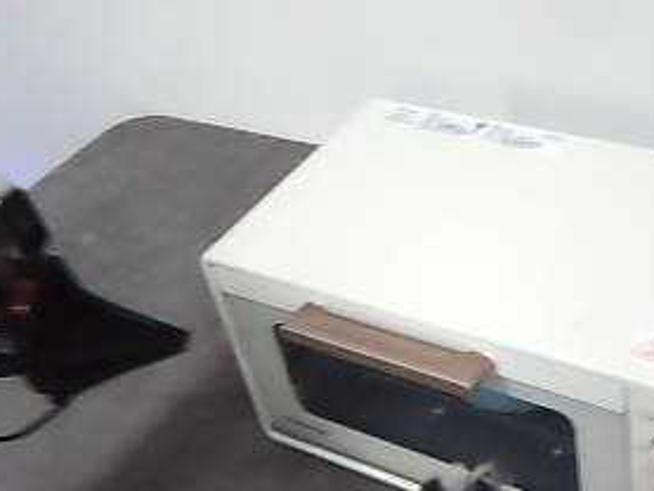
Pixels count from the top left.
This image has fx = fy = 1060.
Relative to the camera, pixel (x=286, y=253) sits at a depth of 68.1 cm.
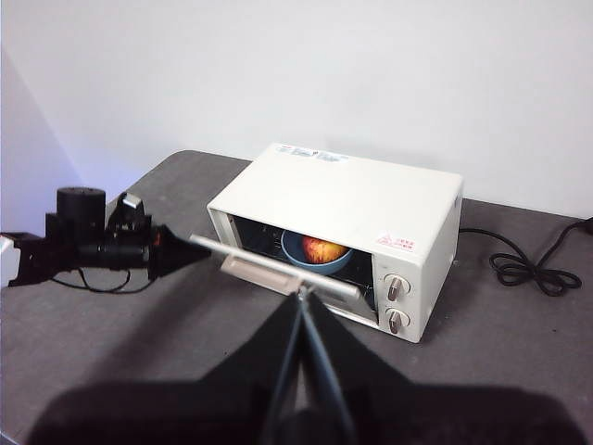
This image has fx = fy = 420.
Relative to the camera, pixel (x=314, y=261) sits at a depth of 63.6 cm.
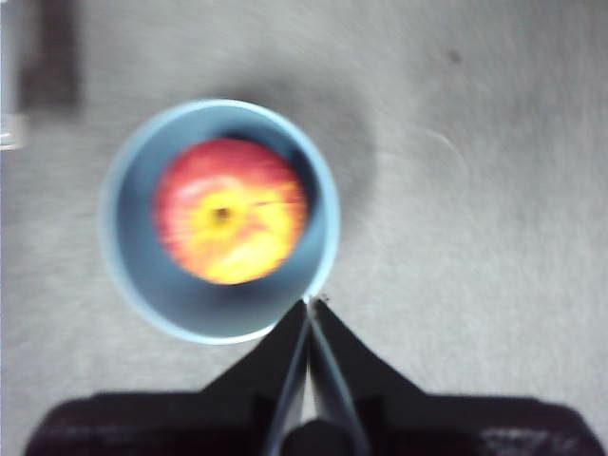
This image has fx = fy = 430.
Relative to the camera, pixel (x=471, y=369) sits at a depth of 25.3 cm.
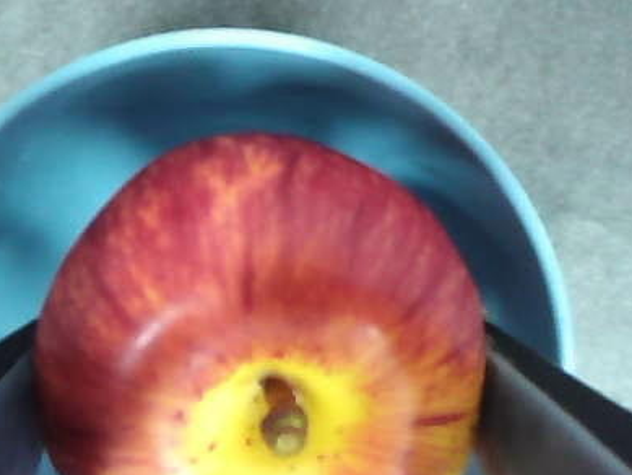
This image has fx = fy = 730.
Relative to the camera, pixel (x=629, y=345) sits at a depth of 20.2 cm.
